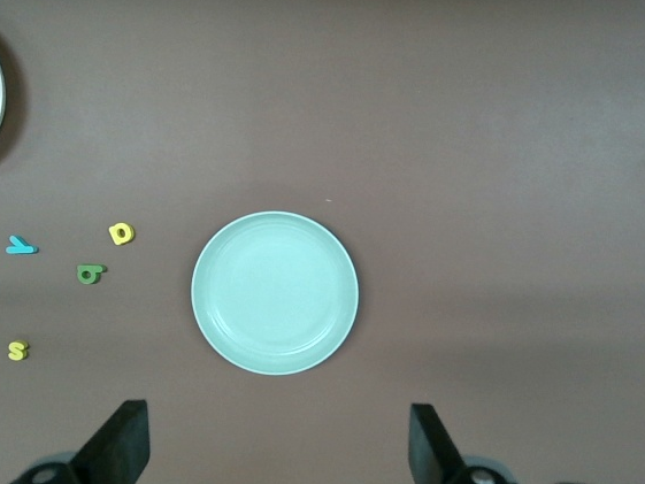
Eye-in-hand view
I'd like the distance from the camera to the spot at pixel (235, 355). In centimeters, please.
Somewhere near 54.2 cm.
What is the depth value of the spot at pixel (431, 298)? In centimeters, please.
54.9 cm.
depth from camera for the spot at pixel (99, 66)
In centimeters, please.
Roughly 52.6 cm.
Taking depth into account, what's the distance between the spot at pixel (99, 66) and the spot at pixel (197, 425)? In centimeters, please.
Looks like 46.5 cm.
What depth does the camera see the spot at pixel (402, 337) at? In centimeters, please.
The camera is 55.4 cm from the spot at pixel (402, 337).
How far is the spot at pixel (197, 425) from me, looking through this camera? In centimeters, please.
About 57.1 cm from the camera.
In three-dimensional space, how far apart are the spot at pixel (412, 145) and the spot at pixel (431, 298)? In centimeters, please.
I'd say 18.7 cm.
